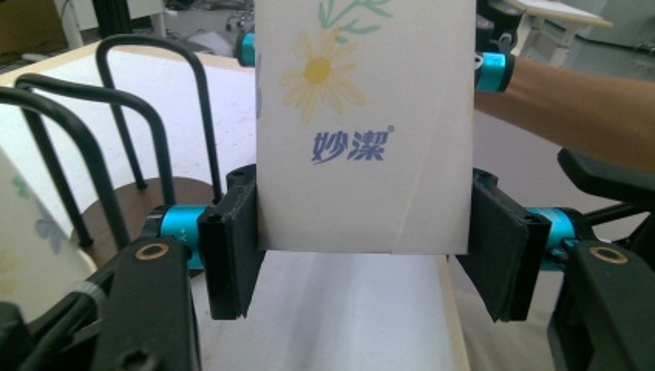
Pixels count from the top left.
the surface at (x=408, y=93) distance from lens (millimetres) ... 82
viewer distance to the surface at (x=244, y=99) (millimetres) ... 456
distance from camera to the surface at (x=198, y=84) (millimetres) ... 206
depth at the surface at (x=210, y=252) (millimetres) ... 71
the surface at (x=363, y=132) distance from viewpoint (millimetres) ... 83
